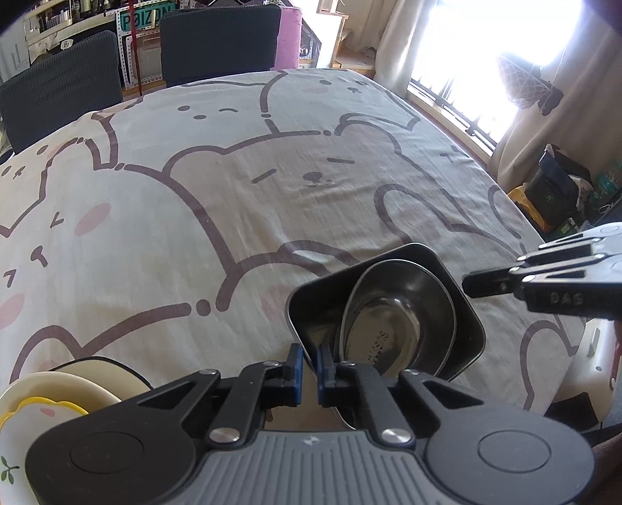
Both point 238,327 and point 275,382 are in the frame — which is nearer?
point 275,382

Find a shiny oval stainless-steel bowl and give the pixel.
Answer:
(397, 310)

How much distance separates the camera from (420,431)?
6.9 cm

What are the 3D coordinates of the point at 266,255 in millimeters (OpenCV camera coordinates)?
(-39, -25, 258)

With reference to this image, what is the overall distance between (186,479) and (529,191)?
6.530 ft

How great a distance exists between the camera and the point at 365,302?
0.209 m

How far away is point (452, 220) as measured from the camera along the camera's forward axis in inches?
12.94

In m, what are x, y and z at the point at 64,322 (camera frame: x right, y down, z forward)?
(-0.218, 0.034, 0.189)

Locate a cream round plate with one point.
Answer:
(59, 388)

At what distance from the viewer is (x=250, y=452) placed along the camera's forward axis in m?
0.054

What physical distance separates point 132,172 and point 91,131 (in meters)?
0.169

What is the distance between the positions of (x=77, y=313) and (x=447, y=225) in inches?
16.02

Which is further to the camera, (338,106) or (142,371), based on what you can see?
(338,106)

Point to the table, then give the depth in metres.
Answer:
[271, 194], 0.295 metres

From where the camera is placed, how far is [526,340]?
0.869ft

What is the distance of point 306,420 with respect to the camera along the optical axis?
0.196m

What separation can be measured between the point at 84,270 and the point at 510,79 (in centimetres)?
187.0

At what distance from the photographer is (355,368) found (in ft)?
0.341

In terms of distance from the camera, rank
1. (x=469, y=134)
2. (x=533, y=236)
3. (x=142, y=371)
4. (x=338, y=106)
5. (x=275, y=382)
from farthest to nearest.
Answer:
(x=469, y=134) > (x=338, y=106) > (x=533, y=236) > (x=142, y=371) > (x=275, y=382)

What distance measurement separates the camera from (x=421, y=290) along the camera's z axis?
0.211 m
